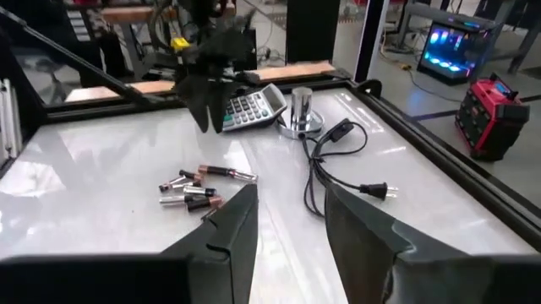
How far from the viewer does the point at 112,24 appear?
1722 mm

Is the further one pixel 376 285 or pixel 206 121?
pixel 206 121

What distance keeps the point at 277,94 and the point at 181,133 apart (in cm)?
21.3

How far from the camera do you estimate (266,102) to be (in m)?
0.590

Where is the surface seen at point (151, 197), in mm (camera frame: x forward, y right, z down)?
(411, -176, 67)

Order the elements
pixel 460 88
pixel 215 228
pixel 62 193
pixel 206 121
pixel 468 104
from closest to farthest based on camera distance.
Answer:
pixel 215 228 < pixel 206 121 < pixel 62 193 < pixel 468 104 < pixel 460 88

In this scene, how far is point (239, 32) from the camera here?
13.72 inches

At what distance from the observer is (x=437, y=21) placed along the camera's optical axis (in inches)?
112.32

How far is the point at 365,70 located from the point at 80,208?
2.687m

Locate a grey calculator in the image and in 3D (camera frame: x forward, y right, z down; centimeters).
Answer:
(249,106), at (59.1, -4.2, -9.7)

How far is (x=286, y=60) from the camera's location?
3123 mm

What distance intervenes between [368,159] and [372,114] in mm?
165

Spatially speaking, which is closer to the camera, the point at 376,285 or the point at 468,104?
the point at 376,285

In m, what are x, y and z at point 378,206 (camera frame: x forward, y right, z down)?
(0.392, 0.155, 0.078)

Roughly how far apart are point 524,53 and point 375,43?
6.268 ft

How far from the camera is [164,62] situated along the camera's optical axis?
35.3cm

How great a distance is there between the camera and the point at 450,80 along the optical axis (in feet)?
9.185

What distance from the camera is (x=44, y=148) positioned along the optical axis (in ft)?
1.694
